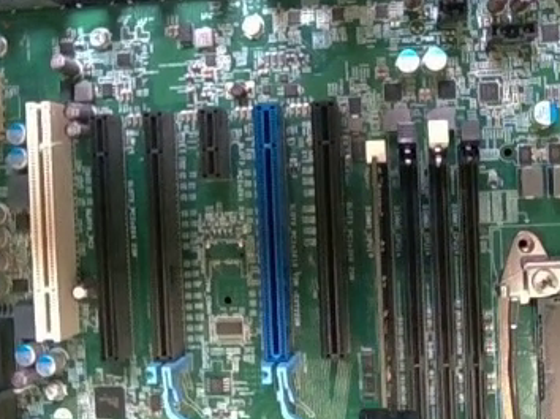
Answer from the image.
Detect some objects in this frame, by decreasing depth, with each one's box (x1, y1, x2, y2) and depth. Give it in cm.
black PCIe slot: [92, 115, 133, 360]; 22.6 cm
white PCI slot: [25, 101, 81, 342]; 22.1 cm
black RAM slot: [144, 112, 185, 359]; 22.0 cm
black RAM slot: [312, 101, 350, 359]; 21.8 cm
cylindrical capacitor: [395, 47, 421, 74]; 21.4 cm
cylindrical capacitor: [422, 46, 448, 73]; 21.3 cm
cylindrical capacitor: [530, 100, 560, 130]; 20.9 cm

